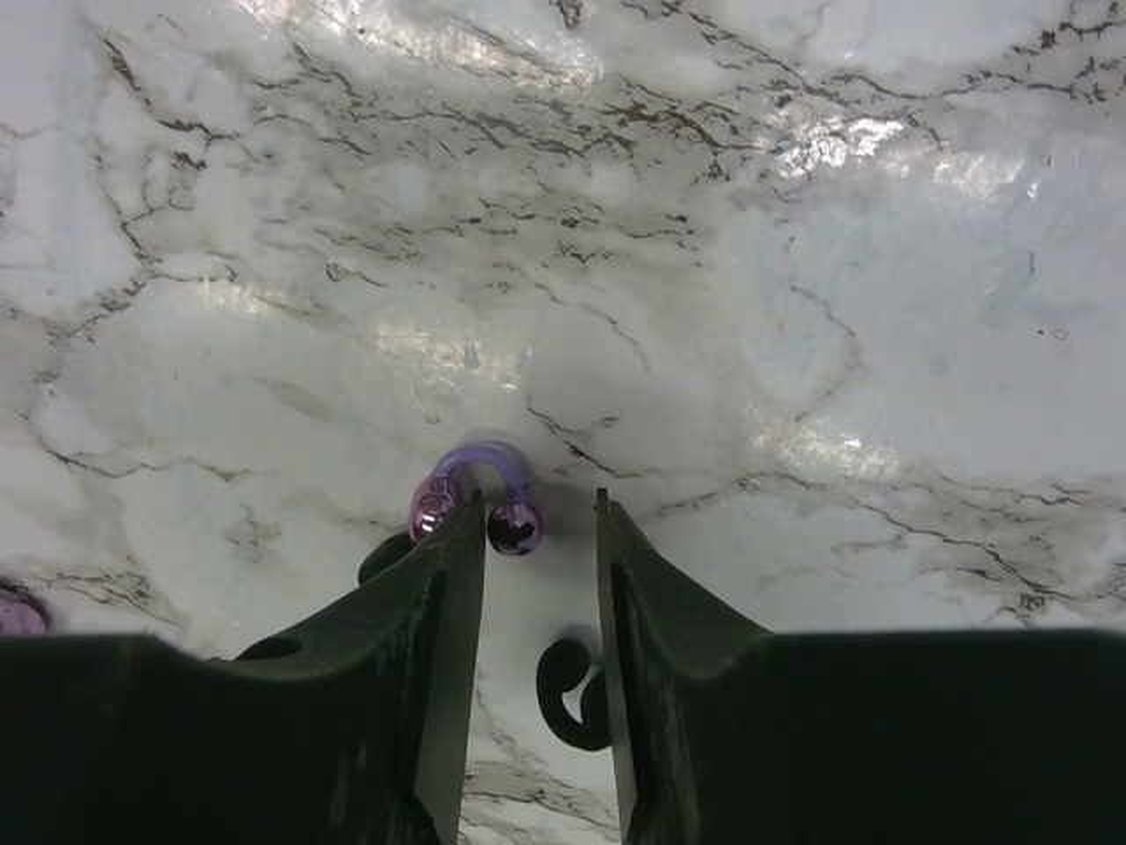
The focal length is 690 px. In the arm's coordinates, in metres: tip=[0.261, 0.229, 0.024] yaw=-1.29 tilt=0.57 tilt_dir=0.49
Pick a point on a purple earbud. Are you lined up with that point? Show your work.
Purple earbud: pixel (514, 523)
Where the gripper would land: (547, 495)
Offset right in the picture: about -0.008 m
Offset up in the picture: about -0.005 m
Picture right, in the arm's axes = (cos(yaw), sin(yaw)) = (cos(-1.29), sin(-1.29)) = (0.277, -0.961)
Picture up, in the arm's axes = (-sin(yaw), cos(yaw)) = (0.961, 0.277)
Move = offset right * picture right + offset up * picture up = -0.008 * (0.277, -0.961) + (-0.005) * (0.961, 0.277) = (-0.007, 0.006) m
Target = tip + move = (0.261, 0.229) + (-0.007, 0.006) = (0.254, 0.235) m
Length of the move = sqrt((-0.007)^2 + 0.006^2) = 0.009 m
Lined up (within 0.02 m)? 0.009 < 0.02, so yes
